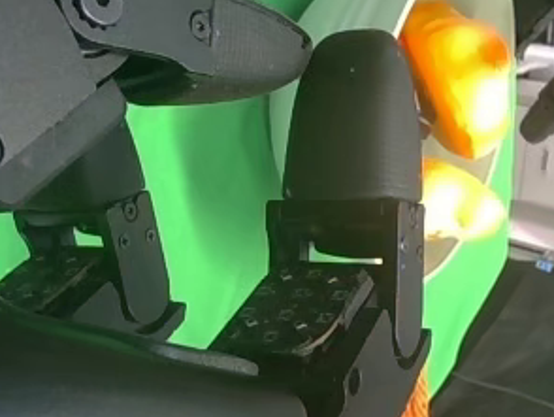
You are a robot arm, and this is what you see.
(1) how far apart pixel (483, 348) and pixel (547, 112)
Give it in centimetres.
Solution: 89 cm
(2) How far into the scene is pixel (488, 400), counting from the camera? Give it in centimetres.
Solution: 121 cm
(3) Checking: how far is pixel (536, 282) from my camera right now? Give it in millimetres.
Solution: 1419 mm
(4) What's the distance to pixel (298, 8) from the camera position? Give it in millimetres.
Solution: 400 mm
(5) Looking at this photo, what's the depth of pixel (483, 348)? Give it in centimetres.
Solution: 130 cm
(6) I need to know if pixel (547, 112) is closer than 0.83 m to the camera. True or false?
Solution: True
